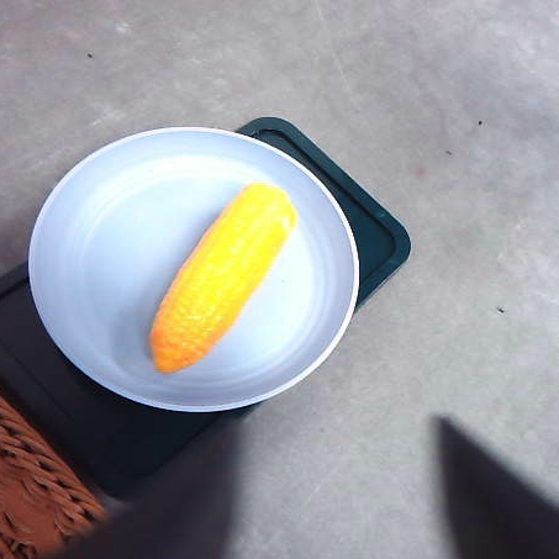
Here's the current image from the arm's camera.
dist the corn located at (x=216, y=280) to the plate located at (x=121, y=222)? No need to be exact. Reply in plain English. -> The real-world distance between the corn located at (x=216, y=280) and the plate located at (x=121, y=222) is approximately 92mm.
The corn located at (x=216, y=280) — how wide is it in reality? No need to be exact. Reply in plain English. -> To grasp the corn located at (x=216, y=280), the gripper must open about 44mm.
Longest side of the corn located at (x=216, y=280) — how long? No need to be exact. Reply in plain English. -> The actual length of the corn located at (x=216, y=280) is close to 142mm.
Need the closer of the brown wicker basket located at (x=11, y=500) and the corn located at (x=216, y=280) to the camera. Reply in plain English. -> Of the brown wicker basket located at (x=11, y=500) and the corn located at (x=216, y=280), the camera is closer to the brown wicker basket.
